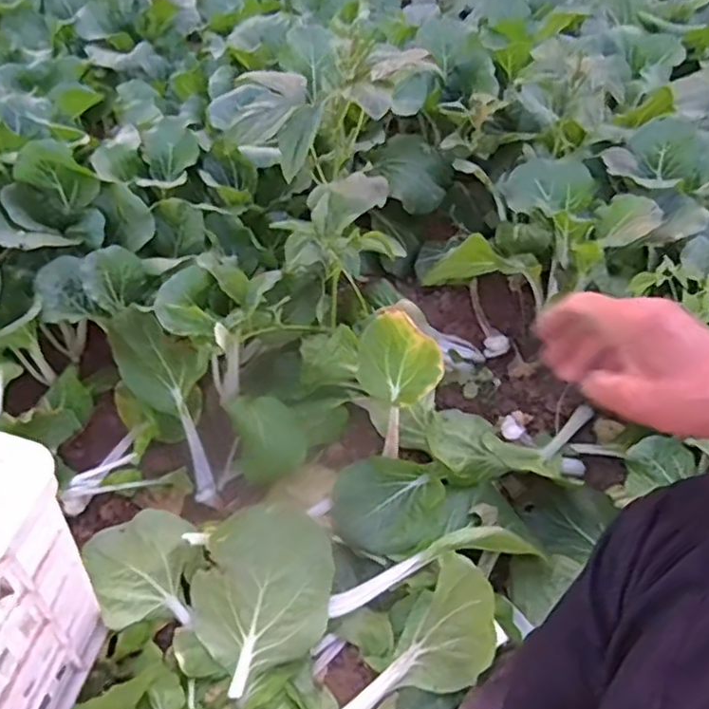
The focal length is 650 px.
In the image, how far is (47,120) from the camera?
0.825 m

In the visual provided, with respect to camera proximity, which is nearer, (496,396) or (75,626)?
(75,626)

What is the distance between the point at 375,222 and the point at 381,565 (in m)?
0.549

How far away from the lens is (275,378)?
831 mm

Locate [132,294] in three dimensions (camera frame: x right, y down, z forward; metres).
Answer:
(-0.256, -0.069, 0.744)

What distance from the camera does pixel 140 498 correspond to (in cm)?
77.4

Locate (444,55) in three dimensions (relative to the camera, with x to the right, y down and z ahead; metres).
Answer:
(0.151, -0.502, 1.090)

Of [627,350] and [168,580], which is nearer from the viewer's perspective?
[627,350]

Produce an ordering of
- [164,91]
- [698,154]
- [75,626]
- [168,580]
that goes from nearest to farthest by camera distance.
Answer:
[75,626] → [168,580] → [698,154] → [164,91]

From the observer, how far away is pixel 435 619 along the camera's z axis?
0.674 m

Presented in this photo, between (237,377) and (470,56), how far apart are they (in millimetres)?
667

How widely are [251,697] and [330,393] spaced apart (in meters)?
0.345

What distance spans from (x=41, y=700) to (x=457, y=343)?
0.663 m

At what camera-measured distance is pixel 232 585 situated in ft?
2.199

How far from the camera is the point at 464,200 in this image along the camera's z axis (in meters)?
1.113

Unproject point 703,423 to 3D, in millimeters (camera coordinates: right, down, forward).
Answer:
(178, 35, 337)

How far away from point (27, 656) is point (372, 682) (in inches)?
13.08

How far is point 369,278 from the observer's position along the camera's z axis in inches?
39.26

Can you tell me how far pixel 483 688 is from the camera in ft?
2.114

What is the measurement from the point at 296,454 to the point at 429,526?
172 millimetres

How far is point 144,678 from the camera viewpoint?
23.35 inches

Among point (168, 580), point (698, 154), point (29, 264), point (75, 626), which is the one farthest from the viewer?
point (698, 154)

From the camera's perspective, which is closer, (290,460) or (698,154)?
(290,460)
